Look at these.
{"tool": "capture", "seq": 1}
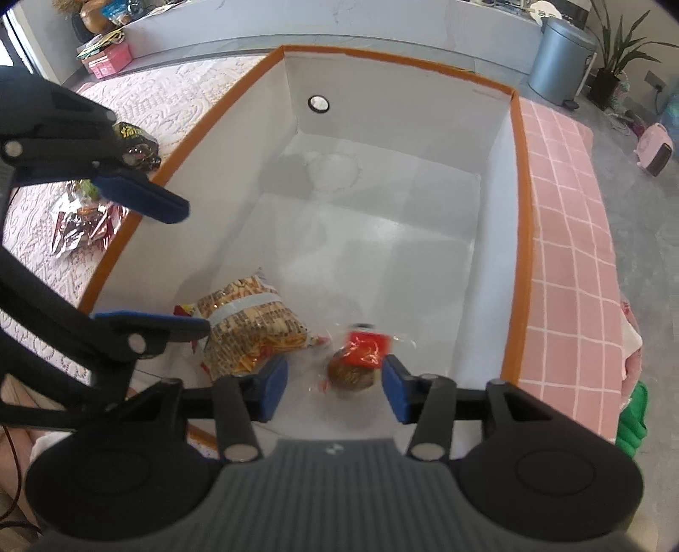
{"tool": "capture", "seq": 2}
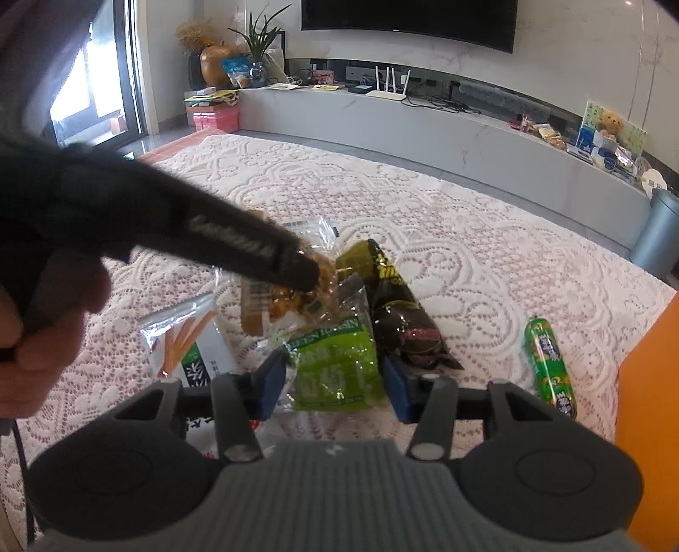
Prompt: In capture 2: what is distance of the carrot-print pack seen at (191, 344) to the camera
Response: 187 mm

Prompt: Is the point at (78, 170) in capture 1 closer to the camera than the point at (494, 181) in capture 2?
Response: yes

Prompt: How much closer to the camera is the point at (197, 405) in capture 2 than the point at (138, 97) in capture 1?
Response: 375 mm

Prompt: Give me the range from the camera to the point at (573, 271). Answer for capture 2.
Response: 275 mm

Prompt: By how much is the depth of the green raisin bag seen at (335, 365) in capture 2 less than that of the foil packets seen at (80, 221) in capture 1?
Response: 184 mm

